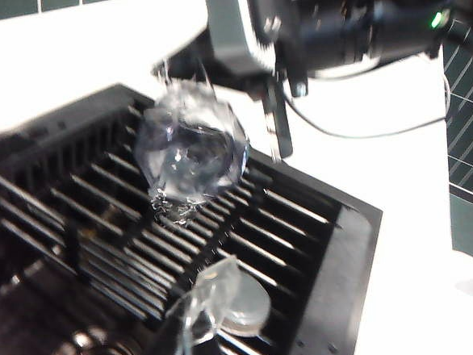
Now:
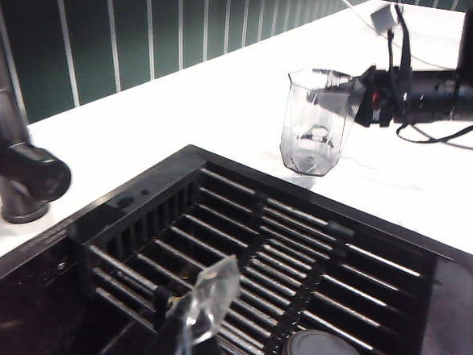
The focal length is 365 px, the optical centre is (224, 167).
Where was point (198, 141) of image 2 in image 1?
[127, 80]
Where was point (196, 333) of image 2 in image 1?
on the gripper
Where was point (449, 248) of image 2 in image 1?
[352, 198]
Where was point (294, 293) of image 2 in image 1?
[211, 234]
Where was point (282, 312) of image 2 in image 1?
[198, 250]
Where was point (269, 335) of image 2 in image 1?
[182, 270]
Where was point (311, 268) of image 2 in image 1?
[229, 212]
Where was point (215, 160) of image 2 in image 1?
[144, 100]
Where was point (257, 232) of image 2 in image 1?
hidden
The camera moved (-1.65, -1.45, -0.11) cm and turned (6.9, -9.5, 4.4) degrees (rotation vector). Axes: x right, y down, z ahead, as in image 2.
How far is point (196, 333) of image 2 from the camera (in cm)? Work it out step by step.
Same point in image 1: it moves with the camera, so can't triangulate
Depth ≈ 8.2 cm
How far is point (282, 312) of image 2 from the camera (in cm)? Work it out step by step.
Same point in image 1: (198, 250)
Lens distortion: small
With the camera's turn undone = (198, 250) rotated by (-6.9, 9.5, -4.4) degrees = (267, 298)
Parallax in x = 267 - 282 = -15 px
Pixels from centre = 267 - 224 = 43 px
Depth = (focal length · move right - pixels from centre · move ahead) / parallax = (365 · (-1.65) - 43 · (-0.11)) / (-15) = (-602.25 - (-4.73)) / (-15) = -597.52 / (-15) = 39.8 cm
